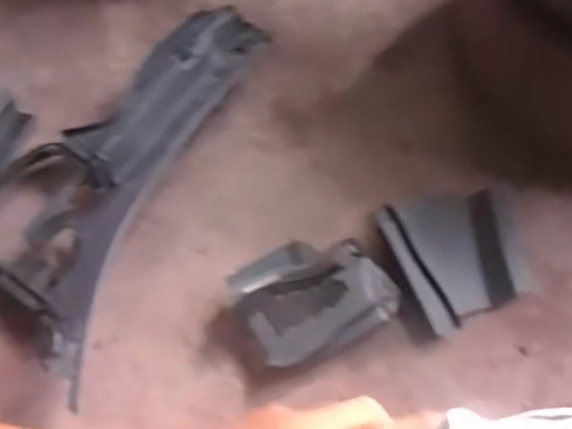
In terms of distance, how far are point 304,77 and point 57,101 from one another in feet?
1.302

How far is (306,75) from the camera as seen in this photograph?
43.84 inches

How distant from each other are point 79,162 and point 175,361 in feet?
1.042

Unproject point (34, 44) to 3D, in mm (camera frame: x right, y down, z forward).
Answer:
(-424, -287, 1205)

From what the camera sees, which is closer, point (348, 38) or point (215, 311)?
point (215, 311)

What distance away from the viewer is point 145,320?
0.916 metres

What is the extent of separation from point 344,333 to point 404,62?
1.467 ft

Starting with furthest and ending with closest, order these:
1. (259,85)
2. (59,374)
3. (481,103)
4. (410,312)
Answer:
(259,85) > (481,103) > (410,312) > (59,374)

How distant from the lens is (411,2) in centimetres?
119.2

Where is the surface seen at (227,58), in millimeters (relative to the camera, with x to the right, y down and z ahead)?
(-87, -234, 1061)

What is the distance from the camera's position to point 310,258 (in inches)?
35.01

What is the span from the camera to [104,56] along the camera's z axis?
1173 millimetres

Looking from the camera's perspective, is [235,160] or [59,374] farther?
[235,160]

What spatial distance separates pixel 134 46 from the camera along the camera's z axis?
117.2 cm

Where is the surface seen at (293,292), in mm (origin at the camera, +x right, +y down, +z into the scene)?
(10, 97, 858)

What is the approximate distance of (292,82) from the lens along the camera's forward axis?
1109 mm

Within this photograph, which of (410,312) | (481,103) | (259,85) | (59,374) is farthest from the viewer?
(259,85)

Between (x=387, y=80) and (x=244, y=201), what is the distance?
0.289 metres

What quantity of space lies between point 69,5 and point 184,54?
1.181 feet

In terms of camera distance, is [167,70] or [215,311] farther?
[167,70]

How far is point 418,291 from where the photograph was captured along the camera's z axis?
2.912 ft

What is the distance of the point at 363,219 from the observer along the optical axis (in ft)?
3.142

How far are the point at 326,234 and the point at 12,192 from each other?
1.484 ft
